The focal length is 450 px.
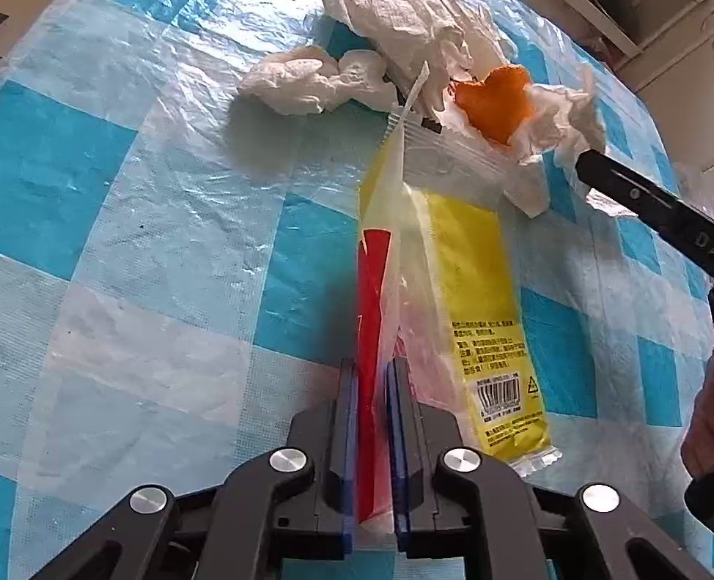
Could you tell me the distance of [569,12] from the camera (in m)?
0.885

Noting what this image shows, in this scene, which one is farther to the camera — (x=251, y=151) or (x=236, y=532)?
(x=251, y=151)

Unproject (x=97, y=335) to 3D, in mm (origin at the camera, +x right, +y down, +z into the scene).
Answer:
(-69, 13, 106)

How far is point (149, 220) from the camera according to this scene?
0.124 m

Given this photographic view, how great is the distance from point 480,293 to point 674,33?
1199mm

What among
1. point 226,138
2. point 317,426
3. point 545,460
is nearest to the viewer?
point 317,426

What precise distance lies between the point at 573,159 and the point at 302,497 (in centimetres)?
21.8

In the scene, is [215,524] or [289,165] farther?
[289,165]

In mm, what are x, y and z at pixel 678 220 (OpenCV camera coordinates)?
(129, -26, 147)

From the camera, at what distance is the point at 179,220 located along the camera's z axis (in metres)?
0.129

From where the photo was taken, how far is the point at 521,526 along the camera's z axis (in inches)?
2.46

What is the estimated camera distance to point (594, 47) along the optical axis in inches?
36.47

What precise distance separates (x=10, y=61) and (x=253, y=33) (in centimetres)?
10.3

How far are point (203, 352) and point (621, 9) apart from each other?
4.234 feet

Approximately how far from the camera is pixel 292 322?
5.39 inches

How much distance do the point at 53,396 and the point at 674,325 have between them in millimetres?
348

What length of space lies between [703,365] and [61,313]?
15.44 inches

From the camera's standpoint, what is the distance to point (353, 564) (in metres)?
0.118

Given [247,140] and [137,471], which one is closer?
[137,471]

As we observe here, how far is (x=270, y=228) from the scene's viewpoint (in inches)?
5.69

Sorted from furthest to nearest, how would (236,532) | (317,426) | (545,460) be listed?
(545,460)
(317,426)
(236,532)

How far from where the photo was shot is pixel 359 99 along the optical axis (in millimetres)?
167

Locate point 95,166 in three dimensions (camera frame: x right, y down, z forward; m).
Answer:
(-0.081, -0.037, 0.119)
